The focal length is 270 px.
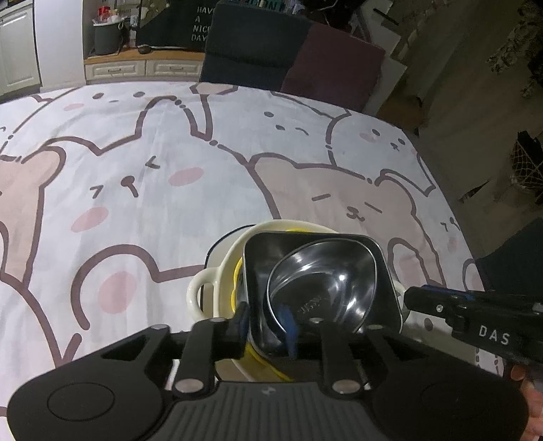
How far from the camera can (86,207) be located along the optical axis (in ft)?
0.92

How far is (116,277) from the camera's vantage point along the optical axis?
0.25m

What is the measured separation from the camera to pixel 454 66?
6.573ft

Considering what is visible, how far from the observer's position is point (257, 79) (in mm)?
1103

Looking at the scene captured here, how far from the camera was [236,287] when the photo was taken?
0.21m

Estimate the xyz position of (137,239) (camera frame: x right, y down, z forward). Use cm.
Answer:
(-15.4, 1.9, 28.0)

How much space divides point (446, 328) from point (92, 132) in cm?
66.1

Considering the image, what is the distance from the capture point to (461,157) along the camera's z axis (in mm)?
2117

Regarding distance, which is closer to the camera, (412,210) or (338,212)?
(338,212)

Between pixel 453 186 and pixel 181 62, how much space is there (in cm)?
270.0

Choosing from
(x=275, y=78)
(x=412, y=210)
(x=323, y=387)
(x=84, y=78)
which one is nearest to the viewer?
(x=323, y=387)

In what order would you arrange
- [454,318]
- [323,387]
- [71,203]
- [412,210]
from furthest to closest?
[412,210], [71,203], [454,318], [323,387]

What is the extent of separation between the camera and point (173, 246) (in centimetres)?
28.9

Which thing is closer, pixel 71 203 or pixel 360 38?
pixel 71 203

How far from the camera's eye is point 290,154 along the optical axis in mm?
442

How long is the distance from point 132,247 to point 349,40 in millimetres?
1978

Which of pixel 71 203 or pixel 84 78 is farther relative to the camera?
pixel 84 78

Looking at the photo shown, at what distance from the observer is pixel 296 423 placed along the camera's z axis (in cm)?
4.4

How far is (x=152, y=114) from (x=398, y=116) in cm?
274.6

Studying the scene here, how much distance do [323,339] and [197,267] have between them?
8.81 inches

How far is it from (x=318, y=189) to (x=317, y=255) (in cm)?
24.6

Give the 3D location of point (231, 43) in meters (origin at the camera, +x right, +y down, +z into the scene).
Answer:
(-0.162, -0.753, 0.931)

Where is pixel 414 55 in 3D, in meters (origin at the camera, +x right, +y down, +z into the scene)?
(1.453, -1.743, 2.056)
